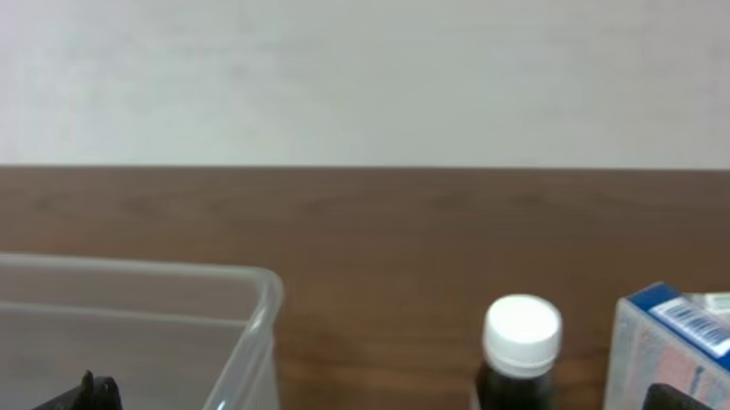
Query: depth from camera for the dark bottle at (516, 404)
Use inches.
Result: 8.0 inches
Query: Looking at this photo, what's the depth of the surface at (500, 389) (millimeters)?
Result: 204 millimeters
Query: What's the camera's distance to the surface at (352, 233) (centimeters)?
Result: 48.8 centimeters
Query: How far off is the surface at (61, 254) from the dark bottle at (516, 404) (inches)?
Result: 17.1 inches
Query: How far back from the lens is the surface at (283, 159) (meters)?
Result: 0.636 meters
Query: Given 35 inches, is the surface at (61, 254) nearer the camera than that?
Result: yes
